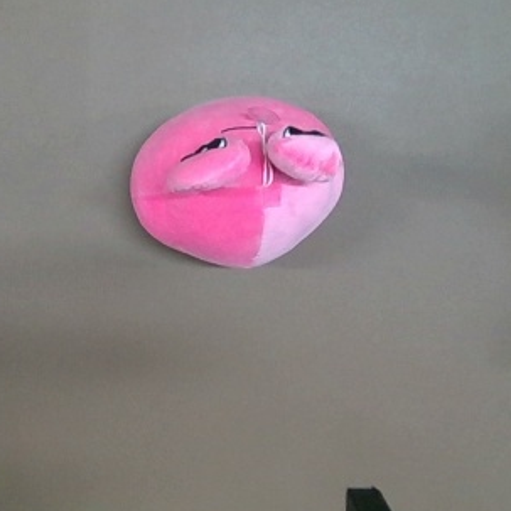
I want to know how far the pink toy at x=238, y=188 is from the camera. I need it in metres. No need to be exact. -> 0.51 metres
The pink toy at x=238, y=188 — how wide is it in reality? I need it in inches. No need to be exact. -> 7 inches
